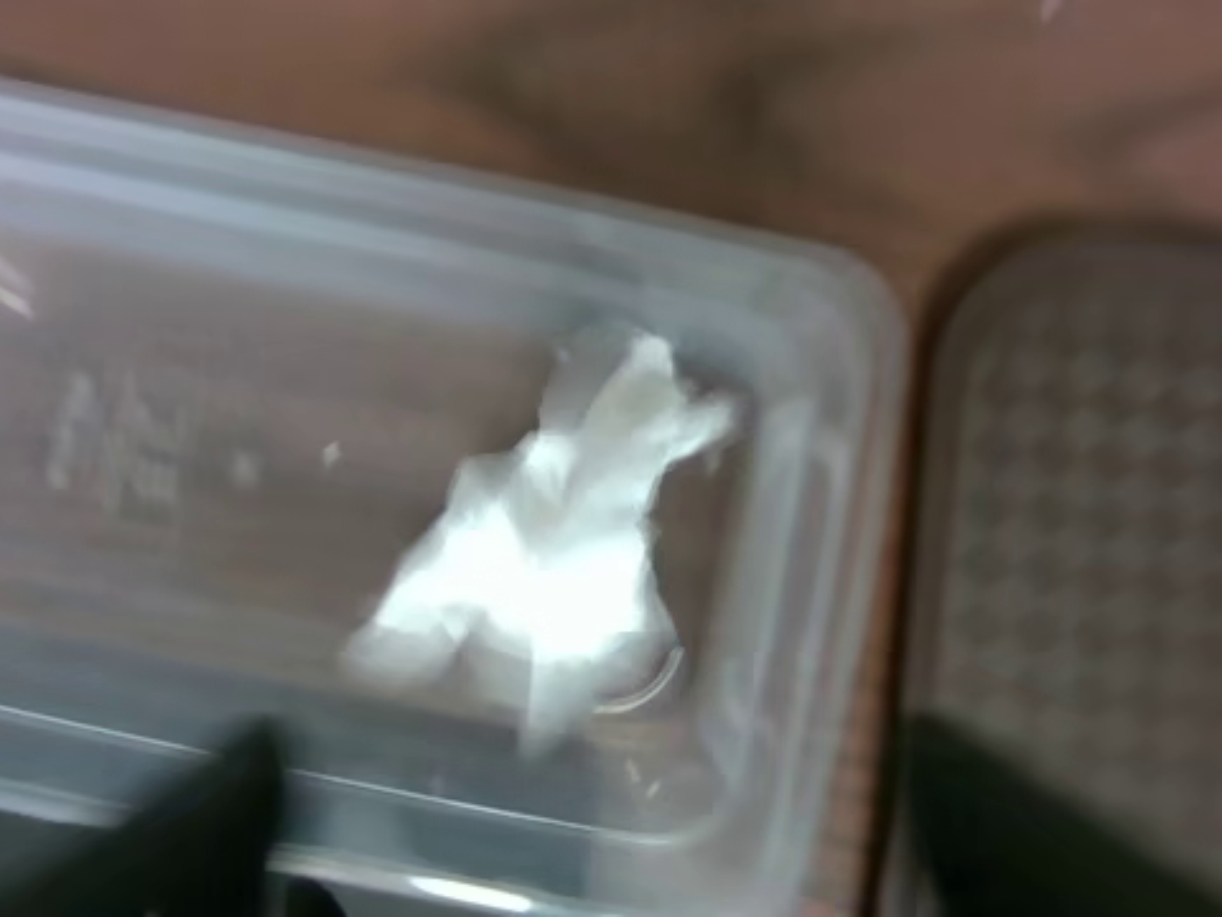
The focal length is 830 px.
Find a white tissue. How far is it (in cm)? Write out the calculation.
Position in the image: (525, 589)
Edges: (457, 475), (662, 603)
Apparent size = √((662 − 457)² + (603 − 475)²) = 242 px
Real size ≈ 7.3 cm
Depth = focal length × real size / apparent size = 830 × 7.3 / 242 = 25.0 cm
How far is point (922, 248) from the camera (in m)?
0.255
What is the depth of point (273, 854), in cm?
8.6
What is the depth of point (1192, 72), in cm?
25.8
